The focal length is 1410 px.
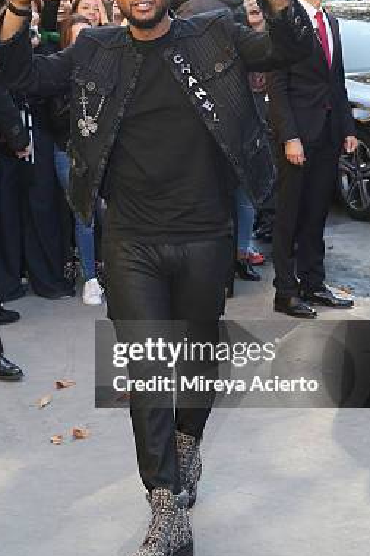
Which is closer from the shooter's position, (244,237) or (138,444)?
(138,444)

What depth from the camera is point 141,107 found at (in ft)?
14.9

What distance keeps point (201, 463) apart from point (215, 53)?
156cm

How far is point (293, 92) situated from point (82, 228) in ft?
4.92

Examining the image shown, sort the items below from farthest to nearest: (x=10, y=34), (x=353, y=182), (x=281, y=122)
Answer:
1. (x=353, y=182)
2. (x=281, y=122)
3. (x=10, y=34)

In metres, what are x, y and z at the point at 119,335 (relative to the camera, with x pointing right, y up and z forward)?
(-0.22, -0.19, 4.71)

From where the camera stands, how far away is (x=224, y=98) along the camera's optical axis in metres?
4.55

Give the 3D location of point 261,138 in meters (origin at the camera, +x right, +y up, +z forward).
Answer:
(0.25, 0.47, 4.71)

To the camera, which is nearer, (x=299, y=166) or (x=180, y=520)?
(x=180, y=520)

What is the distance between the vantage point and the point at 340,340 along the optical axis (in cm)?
732

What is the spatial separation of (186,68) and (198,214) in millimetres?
477

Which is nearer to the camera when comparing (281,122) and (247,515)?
(247,515)

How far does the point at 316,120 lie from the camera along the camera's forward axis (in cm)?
765

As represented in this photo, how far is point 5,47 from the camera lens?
4.39m

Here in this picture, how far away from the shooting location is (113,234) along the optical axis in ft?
15.4

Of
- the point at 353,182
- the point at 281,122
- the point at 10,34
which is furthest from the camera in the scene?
the point at 353,182

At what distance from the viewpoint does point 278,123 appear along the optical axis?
298 inches

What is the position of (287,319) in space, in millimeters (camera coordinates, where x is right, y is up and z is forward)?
(554, -225, 7671)

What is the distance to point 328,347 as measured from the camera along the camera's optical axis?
7.20 metres

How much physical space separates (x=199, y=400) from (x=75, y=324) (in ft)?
9.69

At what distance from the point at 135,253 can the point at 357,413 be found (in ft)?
6.22

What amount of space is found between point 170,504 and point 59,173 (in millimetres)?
3986

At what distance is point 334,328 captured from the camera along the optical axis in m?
7.52
